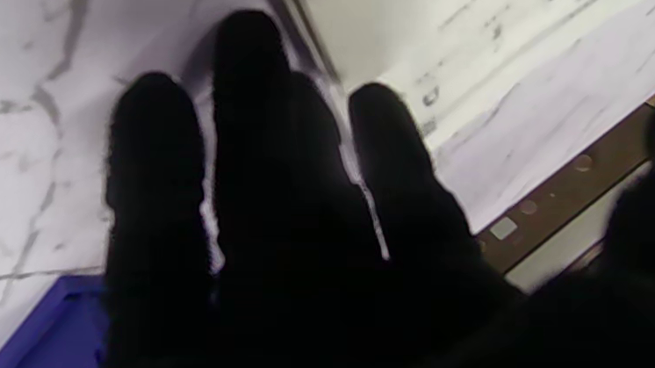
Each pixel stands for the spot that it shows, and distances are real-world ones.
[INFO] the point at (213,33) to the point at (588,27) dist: 18.1 cm
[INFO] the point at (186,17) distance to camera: 10.5 cm
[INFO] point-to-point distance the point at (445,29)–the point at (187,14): 9.0 cm
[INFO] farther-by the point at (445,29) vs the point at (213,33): 4.5 cm
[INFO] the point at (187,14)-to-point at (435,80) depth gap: 7.1 cm
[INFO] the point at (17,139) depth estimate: 10.5 cm
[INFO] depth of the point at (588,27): 21.0 cm
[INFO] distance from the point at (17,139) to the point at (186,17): 4.5 cm
